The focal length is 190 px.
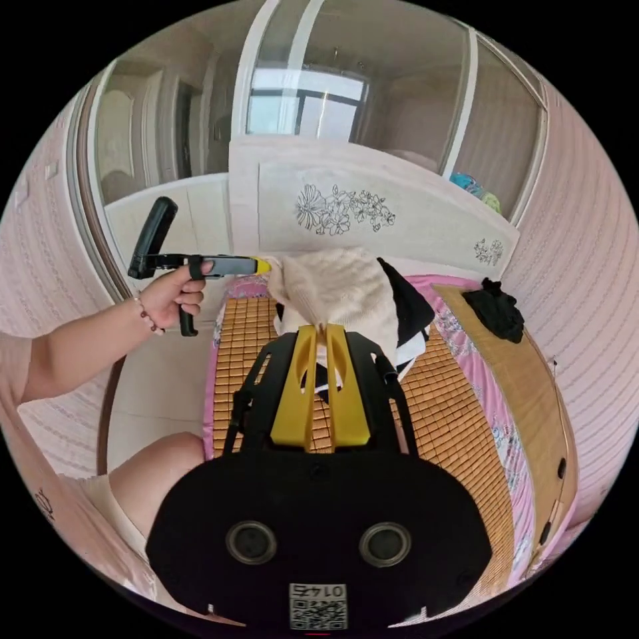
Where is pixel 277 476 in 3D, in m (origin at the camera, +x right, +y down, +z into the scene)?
(-0.012, 0.043, 0.043)

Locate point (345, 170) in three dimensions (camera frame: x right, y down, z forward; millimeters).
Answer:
(101, -627, 596)

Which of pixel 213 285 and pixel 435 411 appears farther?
pixel 213 285

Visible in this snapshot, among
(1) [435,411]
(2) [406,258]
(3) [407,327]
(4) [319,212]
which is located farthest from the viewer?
(2) [406,258]

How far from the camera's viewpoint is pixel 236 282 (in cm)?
79.6

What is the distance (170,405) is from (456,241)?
6.633 feet

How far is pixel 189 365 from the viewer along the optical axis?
1.062 metres

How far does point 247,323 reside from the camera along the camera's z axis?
2.163 ft

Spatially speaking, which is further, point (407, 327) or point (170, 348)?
point (170, 348)

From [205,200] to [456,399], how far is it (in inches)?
53.02

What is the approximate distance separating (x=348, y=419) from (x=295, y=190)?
0.804 m

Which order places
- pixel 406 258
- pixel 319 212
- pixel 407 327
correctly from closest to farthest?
pixel 407 327, pixel 319 212, pixel 406 258

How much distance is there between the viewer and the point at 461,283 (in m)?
1.113

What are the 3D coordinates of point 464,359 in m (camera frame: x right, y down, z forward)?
(0.655, 0.152, 0.693)

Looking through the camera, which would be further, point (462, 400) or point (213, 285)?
point (213, 285)

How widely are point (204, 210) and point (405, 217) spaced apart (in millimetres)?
976

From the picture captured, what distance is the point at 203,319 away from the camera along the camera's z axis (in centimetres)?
121.8

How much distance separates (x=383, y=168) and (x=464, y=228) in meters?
0.677

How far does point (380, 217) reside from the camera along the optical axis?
2.485ft

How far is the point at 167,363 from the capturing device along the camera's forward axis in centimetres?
102.4

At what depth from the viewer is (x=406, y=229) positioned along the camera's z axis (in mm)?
826

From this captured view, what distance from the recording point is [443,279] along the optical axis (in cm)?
107.9

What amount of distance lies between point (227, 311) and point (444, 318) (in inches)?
40.68
